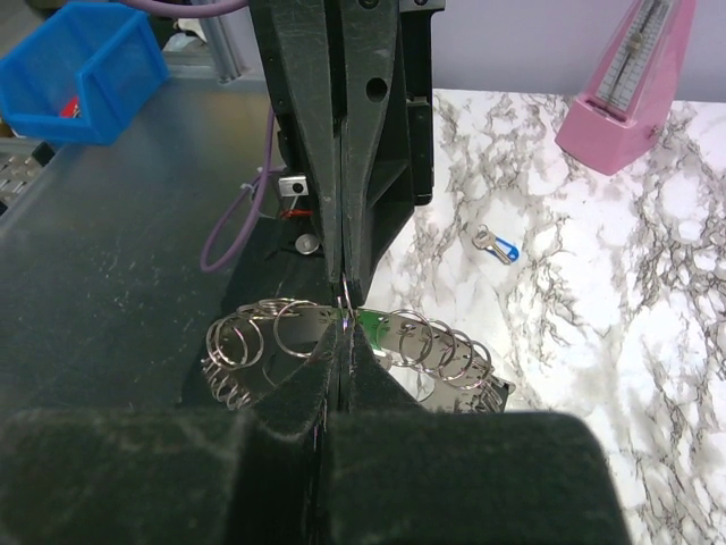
What is the depth value of pixel [678, 478]?
[A] 608 mm [B] 363 mm
Answer:
B
What's the distance from my viewpoint to pixel [337, 99]?
[A] 176 mm [B] 386 mm [C] 36 mm [D] 80 mm
Answer:
A
Depth ordering question: pixel [283, 36] in front of pixel [19, 106] relative to the camera?
[A] Yes [B] No
Answer:
A
In this picture, how far from the camera is pixel [260, 33]?
[A] 184 mm [B] 90 mm
Answer:
A
Which is farther from the spot the photo was taken from, pixel [640, 267] or pixel [537, 53]?
[A] pixel [640, 267] [B] pixel [537, 53]
Answer:
B
